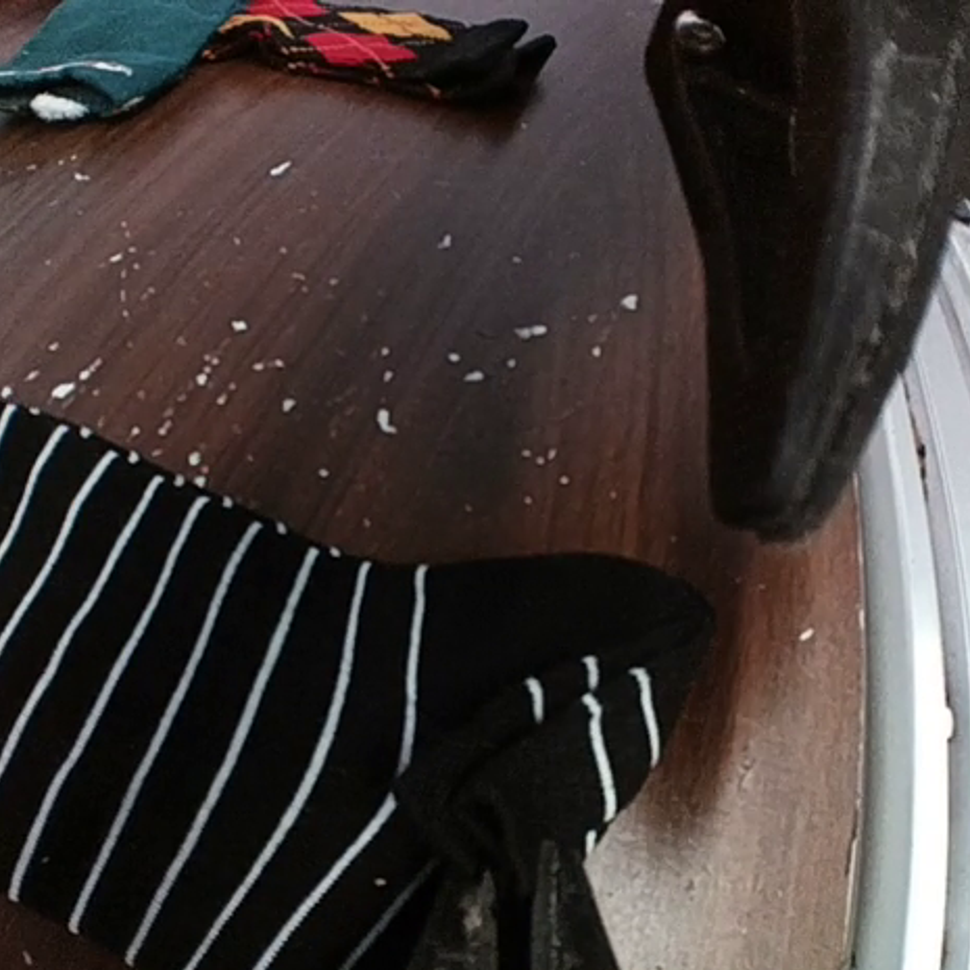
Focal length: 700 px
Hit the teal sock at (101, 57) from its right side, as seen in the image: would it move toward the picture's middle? no
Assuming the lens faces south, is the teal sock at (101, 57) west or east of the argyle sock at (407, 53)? east
